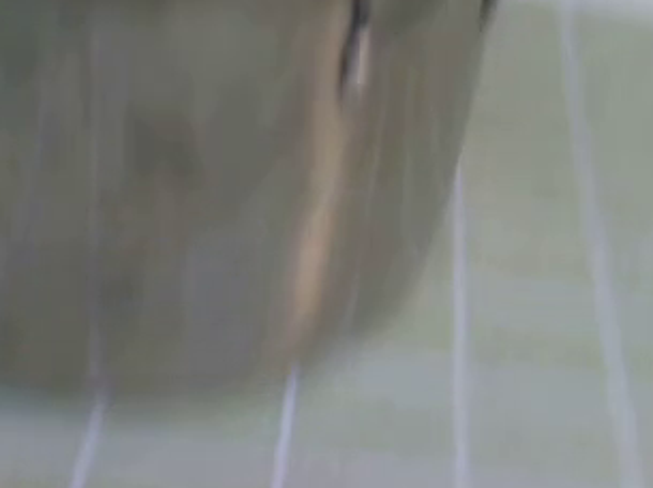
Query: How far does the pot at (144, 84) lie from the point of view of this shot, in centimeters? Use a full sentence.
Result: From where the picture was taken, the pot at (144, 84) is about 28.6 cm away.
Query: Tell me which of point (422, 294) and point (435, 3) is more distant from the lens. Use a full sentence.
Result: Of point (422, 294) and point (435, 3), the one farther from the camera is point (422, 294).
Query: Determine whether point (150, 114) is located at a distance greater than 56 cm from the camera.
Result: No
